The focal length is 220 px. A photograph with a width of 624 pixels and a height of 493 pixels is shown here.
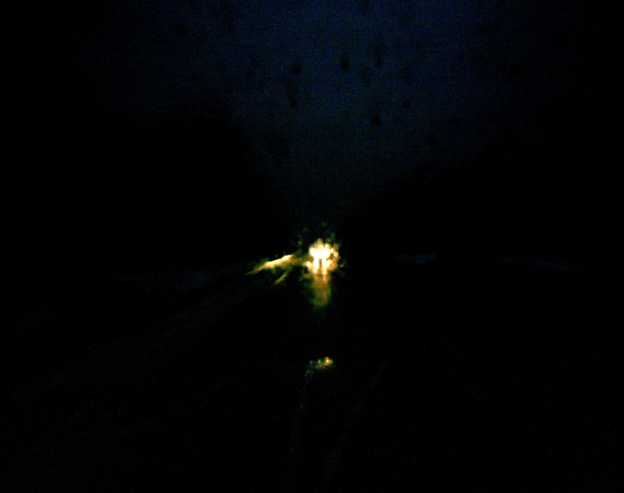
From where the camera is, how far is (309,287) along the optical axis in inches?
371

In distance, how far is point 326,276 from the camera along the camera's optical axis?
1294 centimetres

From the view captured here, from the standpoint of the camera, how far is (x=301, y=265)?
1989 centimetres

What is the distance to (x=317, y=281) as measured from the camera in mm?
11118

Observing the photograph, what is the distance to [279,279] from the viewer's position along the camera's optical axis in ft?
38.0

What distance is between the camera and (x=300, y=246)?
60.2 m

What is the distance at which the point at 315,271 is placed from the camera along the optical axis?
15.7 m

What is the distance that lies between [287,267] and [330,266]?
418 centimetres

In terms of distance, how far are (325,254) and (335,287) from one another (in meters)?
23.3

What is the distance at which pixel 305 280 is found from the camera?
36.7 ft

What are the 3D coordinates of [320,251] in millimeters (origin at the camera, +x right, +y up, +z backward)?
(1123, -340, -32454)

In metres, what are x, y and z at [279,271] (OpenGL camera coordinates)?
(-2.10, -1.42, -13.64)

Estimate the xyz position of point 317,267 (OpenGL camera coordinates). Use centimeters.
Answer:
(35, -159, -1841)

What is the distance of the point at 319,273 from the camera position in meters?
14.5

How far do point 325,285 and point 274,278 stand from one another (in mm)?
2945
